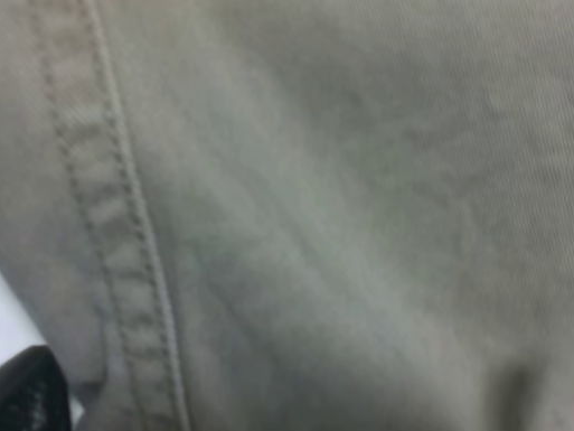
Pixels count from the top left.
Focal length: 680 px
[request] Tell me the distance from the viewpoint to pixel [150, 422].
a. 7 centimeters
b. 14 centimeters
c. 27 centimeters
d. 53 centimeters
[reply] b
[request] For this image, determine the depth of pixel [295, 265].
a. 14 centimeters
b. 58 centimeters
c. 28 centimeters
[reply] a
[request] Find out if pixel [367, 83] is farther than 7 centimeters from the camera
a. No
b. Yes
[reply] b
